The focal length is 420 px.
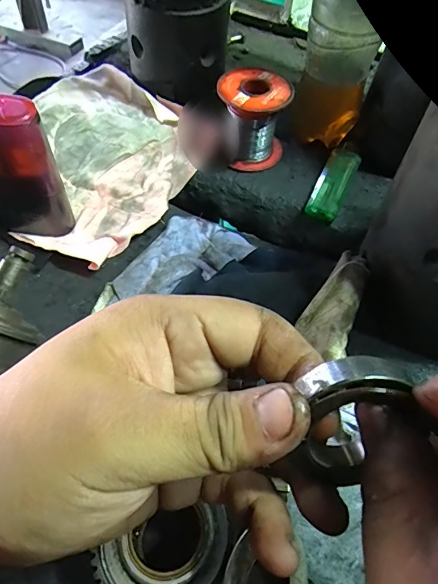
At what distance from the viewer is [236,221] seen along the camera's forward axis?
326mm

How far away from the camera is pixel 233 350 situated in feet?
0.42

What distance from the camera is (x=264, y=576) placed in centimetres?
18.9

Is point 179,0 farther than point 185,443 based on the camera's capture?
Yes

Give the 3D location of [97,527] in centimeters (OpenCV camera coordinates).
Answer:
(-2.8, 5.5, 9.9)

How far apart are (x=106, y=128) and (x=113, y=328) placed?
251mm

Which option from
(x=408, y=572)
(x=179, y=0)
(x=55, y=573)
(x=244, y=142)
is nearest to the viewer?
(x=408, y=572)

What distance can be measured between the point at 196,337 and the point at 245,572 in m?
0.10

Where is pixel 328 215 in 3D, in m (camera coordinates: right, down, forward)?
(0.077, -0.054, 0.296)

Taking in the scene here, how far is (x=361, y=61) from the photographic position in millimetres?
280

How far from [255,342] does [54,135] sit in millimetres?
276

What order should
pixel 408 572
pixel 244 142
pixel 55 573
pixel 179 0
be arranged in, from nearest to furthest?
pixel 408 572 → pixel 55 573 → pixel 179 0 → pixel 244 142

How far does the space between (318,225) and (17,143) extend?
0.20m

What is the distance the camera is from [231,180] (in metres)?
0.32

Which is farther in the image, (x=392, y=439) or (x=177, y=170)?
(x=177, y=170)

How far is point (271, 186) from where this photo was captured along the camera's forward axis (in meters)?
0.32

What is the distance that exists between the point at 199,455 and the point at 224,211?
246 millimetres

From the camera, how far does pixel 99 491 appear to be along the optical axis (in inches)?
3.75

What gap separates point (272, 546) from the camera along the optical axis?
11.3 centimetres

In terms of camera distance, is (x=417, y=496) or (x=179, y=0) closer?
(x=417, y=496)

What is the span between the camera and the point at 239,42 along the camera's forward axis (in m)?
0.42

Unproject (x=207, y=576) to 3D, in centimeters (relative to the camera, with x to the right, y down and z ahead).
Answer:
(-0.5, 11.0, 16.3)
